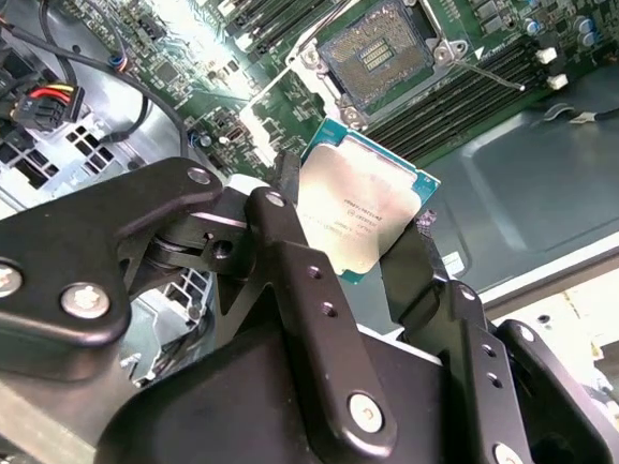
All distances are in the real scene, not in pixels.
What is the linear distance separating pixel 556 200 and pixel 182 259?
0.201 meters

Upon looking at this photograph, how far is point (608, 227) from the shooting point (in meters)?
0.191

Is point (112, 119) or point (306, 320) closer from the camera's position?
point (306, 320)

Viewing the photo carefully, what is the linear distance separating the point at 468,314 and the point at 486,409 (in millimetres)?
37

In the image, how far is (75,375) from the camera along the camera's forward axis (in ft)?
0.200

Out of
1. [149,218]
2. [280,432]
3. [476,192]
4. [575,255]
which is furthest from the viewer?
[476,192]

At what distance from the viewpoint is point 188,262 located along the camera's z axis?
0.349ft

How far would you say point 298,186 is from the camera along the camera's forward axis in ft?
0.425

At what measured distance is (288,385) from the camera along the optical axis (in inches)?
2.68

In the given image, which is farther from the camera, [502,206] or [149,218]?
[502,206]

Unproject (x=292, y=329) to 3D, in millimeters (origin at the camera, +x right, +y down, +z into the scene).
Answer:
(-3, 17, 75)

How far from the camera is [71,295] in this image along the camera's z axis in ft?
0.204

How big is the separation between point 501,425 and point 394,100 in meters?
0.252

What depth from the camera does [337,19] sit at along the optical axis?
0.863 ft

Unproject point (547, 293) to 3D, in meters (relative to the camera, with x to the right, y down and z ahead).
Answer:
(0.108, 0.028, 0.190)

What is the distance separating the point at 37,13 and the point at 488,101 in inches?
11.85

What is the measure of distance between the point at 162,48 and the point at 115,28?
0.097ft

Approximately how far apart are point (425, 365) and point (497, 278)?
5.35 inches

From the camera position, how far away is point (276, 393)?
0.066 metres

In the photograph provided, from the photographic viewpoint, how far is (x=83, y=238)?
0.072 meters

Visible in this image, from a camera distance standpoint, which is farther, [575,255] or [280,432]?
[575,255]

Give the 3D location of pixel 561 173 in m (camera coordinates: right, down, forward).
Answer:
(0.142, -0.033, 0.235)

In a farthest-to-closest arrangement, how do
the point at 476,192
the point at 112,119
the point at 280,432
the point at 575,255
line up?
the point at 112,119 > the point at 476,192 > the point at 575,255 > the point at 280,432
